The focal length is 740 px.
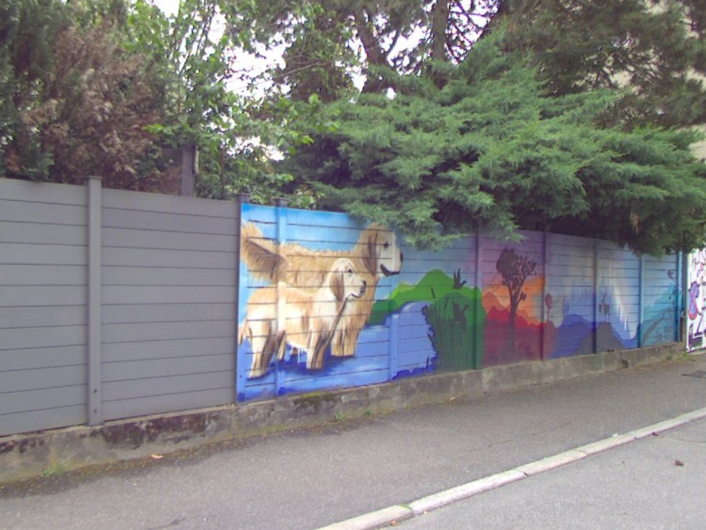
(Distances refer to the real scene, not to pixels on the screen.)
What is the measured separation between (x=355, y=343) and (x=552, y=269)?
450cm

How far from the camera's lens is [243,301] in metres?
6.74

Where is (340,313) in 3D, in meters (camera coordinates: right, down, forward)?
(-0.15, 0.50, 7.86)

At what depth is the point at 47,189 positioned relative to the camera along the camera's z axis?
5.28 metres

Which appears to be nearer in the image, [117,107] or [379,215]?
[117,107]

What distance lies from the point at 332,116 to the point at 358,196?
891 millimetres

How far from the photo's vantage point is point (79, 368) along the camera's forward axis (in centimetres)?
548

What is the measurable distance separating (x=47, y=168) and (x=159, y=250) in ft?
3.67

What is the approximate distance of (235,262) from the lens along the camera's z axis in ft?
22.0

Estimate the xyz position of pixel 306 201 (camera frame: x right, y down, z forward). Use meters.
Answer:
(-0.53, -0.69, 8.35)

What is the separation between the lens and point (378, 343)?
8343 millimetres

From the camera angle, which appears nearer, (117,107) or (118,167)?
(118,167)

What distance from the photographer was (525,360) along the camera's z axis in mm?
10685

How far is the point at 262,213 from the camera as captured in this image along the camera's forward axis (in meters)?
6.99

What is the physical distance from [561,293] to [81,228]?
8.11m

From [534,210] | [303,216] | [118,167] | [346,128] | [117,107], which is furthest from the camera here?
[534,210]

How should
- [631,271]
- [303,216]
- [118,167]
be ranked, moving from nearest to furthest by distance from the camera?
[118,167]
[303,216]
[631,271]

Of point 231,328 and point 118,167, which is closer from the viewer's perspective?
point 118,167

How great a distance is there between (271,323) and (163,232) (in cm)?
152

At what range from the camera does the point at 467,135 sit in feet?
27.7

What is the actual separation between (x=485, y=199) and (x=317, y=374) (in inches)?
95.6

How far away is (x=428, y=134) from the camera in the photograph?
330 inches

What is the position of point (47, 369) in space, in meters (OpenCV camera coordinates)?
(-2.27, 0.74, 5.23)
